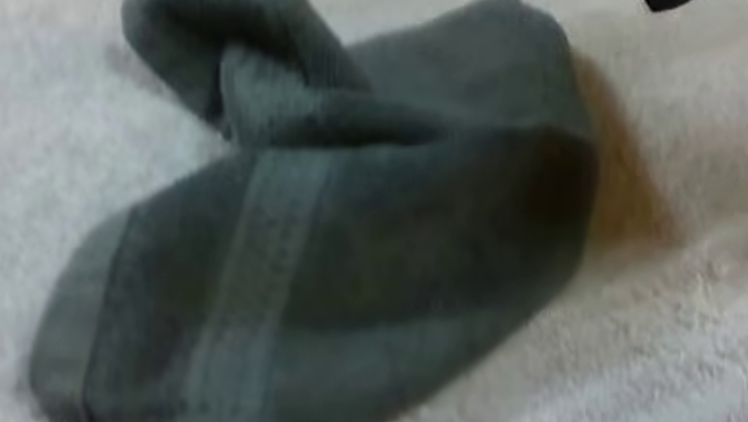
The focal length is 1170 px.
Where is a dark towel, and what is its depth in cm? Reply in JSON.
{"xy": [395, 211], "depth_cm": 42.9}
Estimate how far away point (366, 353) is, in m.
0.417
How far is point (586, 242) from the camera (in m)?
0.497
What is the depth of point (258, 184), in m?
0.411
